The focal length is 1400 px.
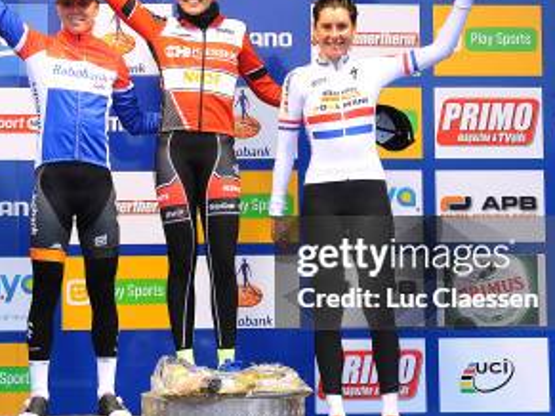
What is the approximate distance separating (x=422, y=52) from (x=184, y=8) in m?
1.02

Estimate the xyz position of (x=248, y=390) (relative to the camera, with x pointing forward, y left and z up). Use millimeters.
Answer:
(5274, 108, -681)

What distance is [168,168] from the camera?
5.73 m

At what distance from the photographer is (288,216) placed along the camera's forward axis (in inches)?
262

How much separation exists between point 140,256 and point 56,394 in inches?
29.9

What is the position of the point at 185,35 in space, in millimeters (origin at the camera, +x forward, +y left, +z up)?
(5844, 383, 725)

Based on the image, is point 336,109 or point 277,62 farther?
point 277,62

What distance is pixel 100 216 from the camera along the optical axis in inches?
221

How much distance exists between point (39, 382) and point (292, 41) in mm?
2231

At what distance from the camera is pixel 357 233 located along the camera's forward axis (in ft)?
18.4

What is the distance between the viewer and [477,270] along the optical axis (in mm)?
6909

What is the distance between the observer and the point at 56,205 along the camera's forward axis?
18.2 feet

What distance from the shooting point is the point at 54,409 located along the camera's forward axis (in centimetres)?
659

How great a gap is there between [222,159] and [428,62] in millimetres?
954

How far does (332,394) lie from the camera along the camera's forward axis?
5.68 meters

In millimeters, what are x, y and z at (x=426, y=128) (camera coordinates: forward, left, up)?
(6890, -724, 388)

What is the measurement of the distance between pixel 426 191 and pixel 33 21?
208 centimetres

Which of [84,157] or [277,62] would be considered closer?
[84,157]

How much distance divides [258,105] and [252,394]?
6.29ft

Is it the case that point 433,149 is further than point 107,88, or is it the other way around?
point 433,149

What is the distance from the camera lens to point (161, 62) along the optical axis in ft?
19.2
